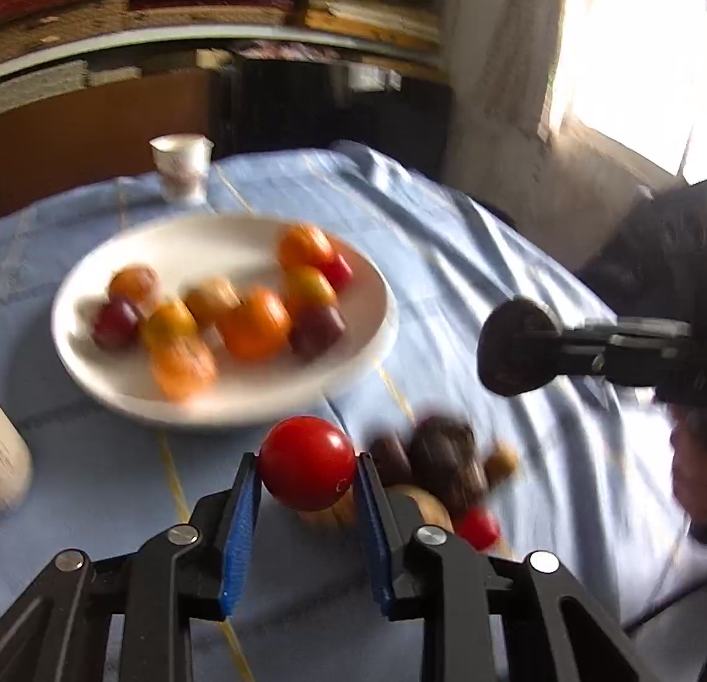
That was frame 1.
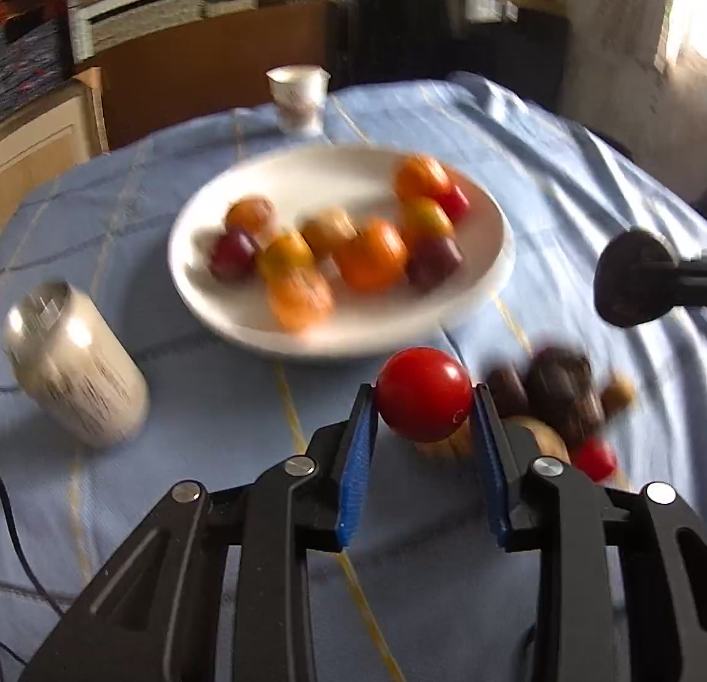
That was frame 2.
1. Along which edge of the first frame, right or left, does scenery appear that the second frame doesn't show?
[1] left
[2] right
2
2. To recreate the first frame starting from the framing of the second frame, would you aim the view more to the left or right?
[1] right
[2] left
1
